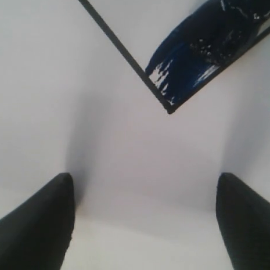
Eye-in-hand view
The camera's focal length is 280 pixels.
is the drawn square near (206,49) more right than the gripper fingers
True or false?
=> True
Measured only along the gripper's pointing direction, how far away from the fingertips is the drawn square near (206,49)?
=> 0.7 in
